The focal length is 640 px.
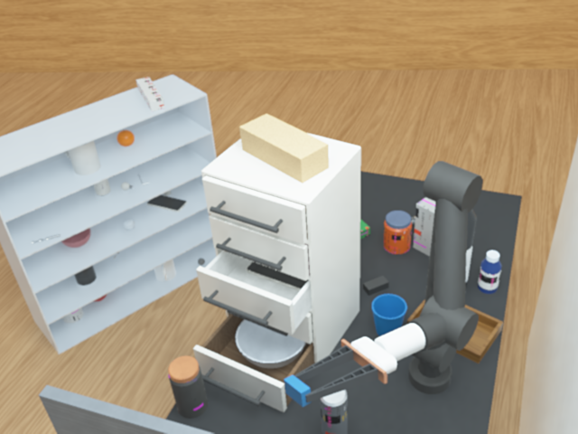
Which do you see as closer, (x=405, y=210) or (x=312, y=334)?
(x=312, y=334)

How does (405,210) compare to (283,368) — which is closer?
(283,368)

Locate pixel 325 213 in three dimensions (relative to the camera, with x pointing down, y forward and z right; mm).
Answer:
(-6, 1250, 72)

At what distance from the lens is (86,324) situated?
249.0 cm

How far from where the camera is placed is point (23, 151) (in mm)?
2041

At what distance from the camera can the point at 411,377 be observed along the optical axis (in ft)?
4.592

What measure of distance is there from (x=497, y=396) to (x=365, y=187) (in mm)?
828

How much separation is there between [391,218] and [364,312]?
0.281m

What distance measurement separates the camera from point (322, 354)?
145.9 centimetres

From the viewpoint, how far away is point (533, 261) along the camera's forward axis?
8.570 feet

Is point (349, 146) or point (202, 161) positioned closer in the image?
point (349, 146)

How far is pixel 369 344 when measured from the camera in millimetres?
1047

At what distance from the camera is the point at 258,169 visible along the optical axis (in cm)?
127.2

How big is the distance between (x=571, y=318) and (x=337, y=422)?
1.671ft

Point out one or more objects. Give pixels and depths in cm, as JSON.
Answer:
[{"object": "jar", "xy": [188, 387], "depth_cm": 131.7}, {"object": "box", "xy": [284, 147], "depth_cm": 122.3}, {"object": "bottle", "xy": [489, 273], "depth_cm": 157.9}]

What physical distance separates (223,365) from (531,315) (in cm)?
144.6

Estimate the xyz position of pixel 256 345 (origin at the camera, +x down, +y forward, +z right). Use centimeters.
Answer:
(30.3, 151.4, -7.5)

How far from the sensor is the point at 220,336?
1.493m
